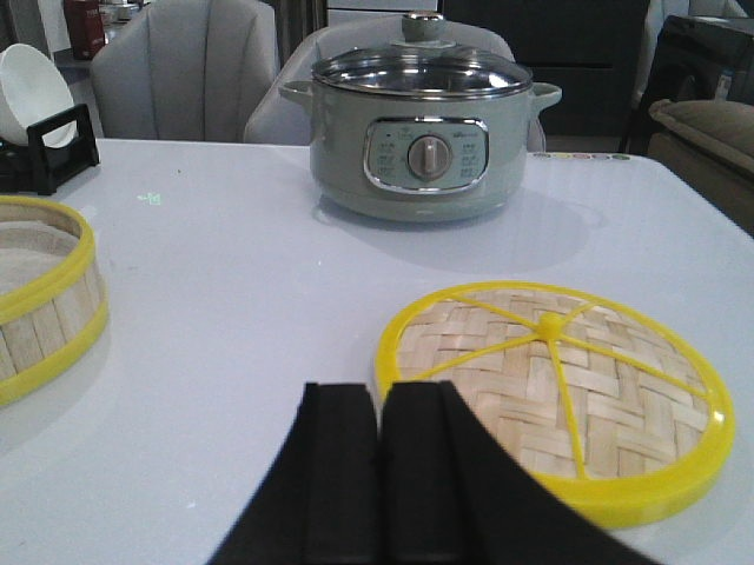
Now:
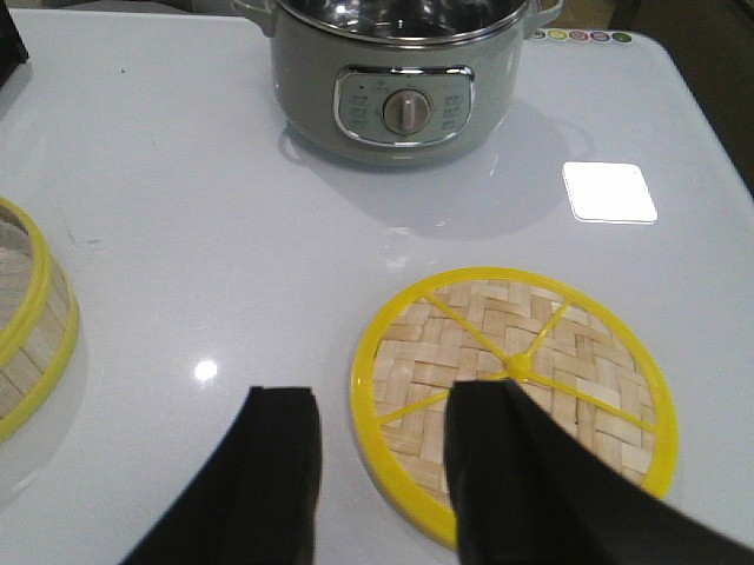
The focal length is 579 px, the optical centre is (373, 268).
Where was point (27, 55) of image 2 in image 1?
[98, 161]
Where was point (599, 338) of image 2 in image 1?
[632, 326]
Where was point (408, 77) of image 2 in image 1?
[429, 124]
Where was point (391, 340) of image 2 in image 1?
[417, 325]
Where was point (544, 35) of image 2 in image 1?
[550, 156]
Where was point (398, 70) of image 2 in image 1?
[421, 118]
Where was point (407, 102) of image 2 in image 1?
[429, 147]
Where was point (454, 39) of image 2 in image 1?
[467, 93]
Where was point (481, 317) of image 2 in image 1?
[507, 305]
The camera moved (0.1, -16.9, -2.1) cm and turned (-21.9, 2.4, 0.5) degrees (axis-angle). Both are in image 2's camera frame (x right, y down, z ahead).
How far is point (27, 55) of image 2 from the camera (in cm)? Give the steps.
In image 1: (98, 161)
Lens distortion: small
Corrected for the turn = (98, 161) rotated by (21.9, -2.4, -0.5) degrees = (16, -102)
Disparity in y = -102 − 55 = -157 px
Pixels from centre = -102 − 268 = -370 px
Depth = (focal length × move down − pixels from centre × move ahead) / disparity = (579 × (-16.9) − (-370) × (-2.1)) / (-157) = (-9785.1 − 777) / (-157) = -10562.1 / (-157) = 67.3 cm
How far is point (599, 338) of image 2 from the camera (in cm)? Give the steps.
In image 1: (632, 326)
Lens distortion: small
Corrected for the turn = (632, 326) rotated by (21.9, -2.4, -0.5) degrees = (612, 99)
Disparity in y = 99 − 338 = -239 px
Pixels from centre = 99 − 268 = -169 px
Depth = (focal length × move down − pixels from centre × move ahead) / disparity = (579 × (-16.9) − (-169) × (-2.1)) / (-239) = (-9785.1 − 354.9) / (-239) = -10140 / (-239) = 42.4 cm
